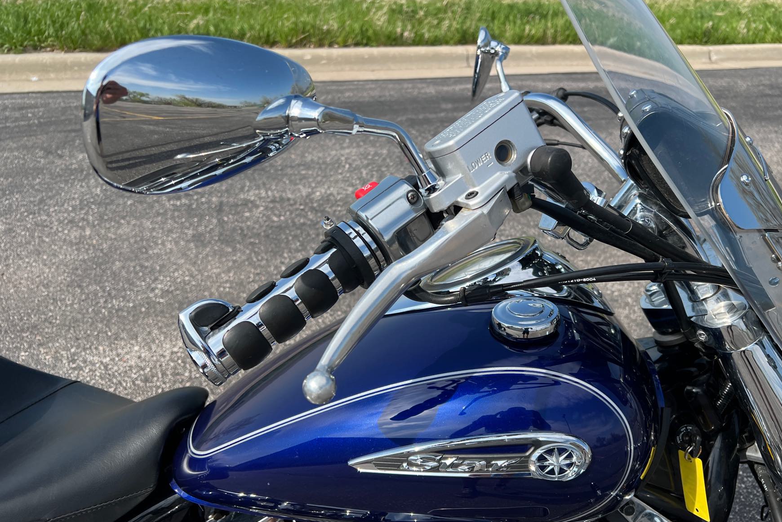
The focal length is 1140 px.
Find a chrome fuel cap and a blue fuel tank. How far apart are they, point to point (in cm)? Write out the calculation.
Chrome fuel cap: pixel (525, 318), depth ≈ 107.2 cm
Blue fuel tank: pixel (436, 429), depth ≈ 102.9 cm
Gap in the image plane ≈ 12.9 cm
Depth gap = 107.2 - 102.9 = 4.3 cm
Total distance = sqrt(gap in the image plane^2 + depth gap^2) = sqrt(12.9^2 + 4.3^2) = 13.6 cm
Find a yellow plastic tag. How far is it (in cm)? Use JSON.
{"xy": [694, 485], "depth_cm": 113.9}
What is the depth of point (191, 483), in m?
1.098
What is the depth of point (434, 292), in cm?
102.5
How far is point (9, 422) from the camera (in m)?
1.222
